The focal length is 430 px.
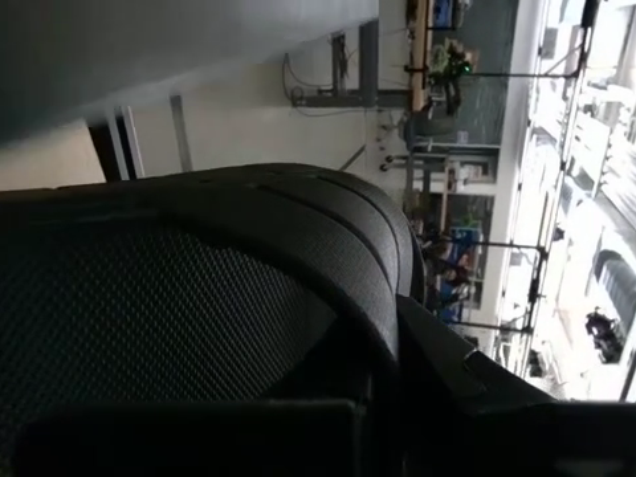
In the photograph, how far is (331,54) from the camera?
331.3cm

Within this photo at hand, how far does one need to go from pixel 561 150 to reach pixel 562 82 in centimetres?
62.0

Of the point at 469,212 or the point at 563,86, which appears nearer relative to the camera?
the point at 563,86

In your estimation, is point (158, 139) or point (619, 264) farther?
point (619, 264)

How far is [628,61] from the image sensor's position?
11.461 feet

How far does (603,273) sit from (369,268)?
4.59 meters

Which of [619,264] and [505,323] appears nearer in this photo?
[619,264]

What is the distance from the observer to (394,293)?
0.10 metres

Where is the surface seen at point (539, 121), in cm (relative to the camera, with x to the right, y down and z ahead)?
(213.2, -112.7, 396.6)

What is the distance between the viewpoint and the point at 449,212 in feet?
14.77

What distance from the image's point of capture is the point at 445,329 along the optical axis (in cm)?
8.3

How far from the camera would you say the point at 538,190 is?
164.67 inches

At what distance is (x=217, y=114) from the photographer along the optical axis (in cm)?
201.7

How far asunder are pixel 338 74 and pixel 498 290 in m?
2.86

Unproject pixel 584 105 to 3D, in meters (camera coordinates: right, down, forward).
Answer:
(2.479, -1.238, 3.793)

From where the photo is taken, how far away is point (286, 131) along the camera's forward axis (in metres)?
2.82

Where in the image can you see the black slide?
(163, 305)

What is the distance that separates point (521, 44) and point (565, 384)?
130.51 inches
